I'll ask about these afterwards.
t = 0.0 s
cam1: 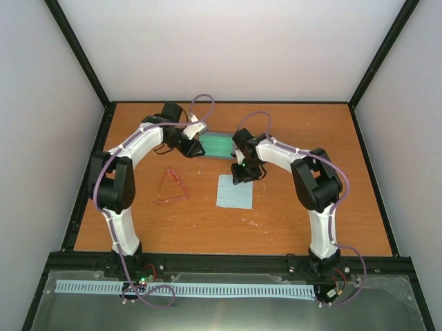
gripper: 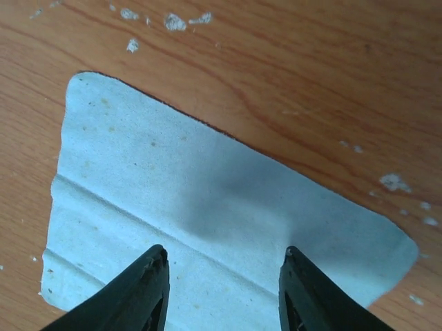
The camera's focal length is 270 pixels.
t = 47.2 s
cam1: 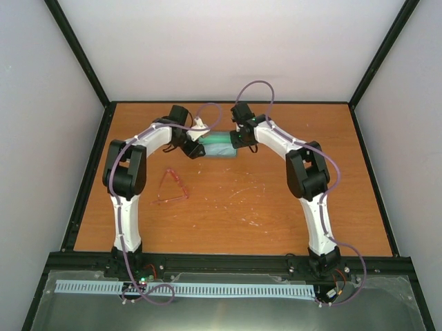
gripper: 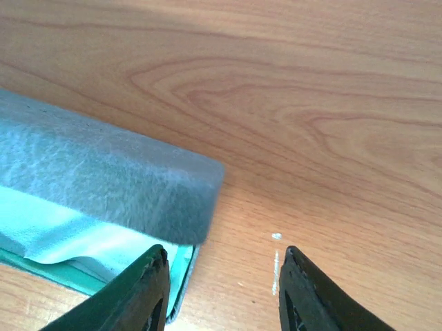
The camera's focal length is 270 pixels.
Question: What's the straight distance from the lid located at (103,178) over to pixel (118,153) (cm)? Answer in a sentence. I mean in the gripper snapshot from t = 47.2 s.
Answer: The distance of the lid located at (103,178) from pixel (118,153) is about 0.7 centimeters.

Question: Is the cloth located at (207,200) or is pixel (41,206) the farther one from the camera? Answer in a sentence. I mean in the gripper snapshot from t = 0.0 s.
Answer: In terms of distance to the camera, between the cloth located at (207,200) and pixel (41,206) the larger belongs to pixel (41,206).

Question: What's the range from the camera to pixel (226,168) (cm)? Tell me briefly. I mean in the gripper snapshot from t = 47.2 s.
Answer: The depth of pixel (226,168) is 14.4 centimeters.

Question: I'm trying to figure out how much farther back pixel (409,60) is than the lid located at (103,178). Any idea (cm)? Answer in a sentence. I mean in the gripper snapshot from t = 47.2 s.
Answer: The front-to-back separation from the lid located at (103,178) back to pixel (409,60) is 7.6 centimeters.

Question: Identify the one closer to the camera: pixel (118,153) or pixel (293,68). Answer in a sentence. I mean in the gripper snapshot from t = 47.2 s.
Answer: Comparing pixel (118,153) with pixel (293,68), the nearer to the camera is pixel (118,153).

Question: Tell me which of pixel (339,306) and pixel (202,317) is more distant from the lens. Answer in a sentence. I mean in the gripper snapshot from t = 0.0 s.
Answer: Of pixel (339,306) and pixel (202,317), the more remote from the camera is pixel (202,317).

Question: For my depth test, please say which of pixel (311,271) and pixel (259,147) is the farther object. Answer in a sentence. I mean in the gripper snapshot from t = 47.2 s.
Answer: Between pixel (311,271) and pixel (259,147), the one lying at greater depth is pixel (259,147).

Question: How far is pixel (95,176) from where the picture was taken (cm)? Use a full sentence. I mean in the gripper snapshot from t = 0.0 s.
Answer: The distance between the camera and pixel (95,176) comes out to 11.2 centimeters.

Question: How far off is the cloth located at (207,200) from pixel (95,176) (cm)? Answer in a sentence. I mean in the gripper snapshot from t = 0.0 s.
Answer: The distance of pixel (95,176) from the cloth located at (207,200) is about 4.9 centimeters.

